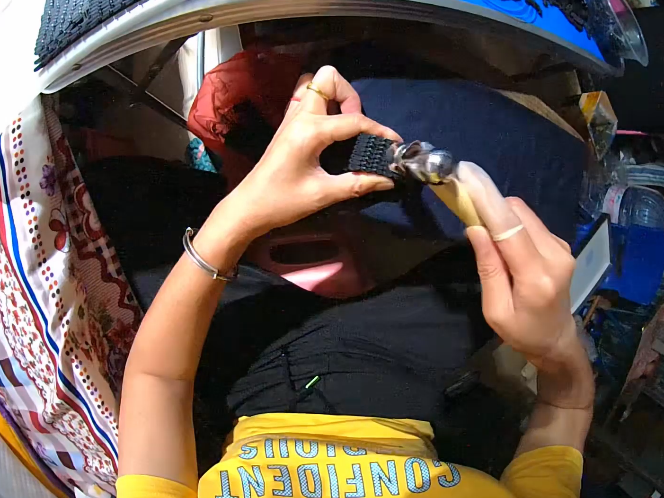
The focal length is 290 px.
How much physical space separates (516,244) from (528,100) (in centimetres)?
21.4

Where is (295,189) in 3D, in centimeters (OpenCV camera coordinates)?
(-2.5, -4.0, 19.4)

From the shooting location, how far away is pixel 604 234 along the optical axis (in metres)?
0.653

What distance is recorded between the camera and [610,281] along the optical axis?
67.9cm

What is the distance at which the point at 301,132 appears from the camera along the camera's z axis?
0.589ft

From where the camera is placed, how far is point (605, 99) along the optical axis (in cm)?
53.9

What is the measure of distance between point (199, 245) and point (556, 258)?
9.63 inches

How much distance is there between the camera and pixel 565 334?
0.517 feet

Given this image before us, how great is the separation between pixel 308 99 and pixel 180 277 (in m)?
0.176

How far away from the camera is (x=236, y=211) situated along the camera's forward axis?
202 millimetres

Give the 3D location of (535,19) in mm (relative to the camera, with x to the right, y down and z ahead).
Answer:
(179, -210, 152)

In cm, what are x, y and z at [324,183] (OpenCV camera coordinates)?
(-0.6, -4.4, 19.6)

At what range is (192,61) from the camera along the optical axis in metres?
0.586

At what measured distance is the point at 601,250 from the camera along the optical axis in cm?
67.3

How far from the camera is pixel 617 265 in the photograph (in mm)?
675
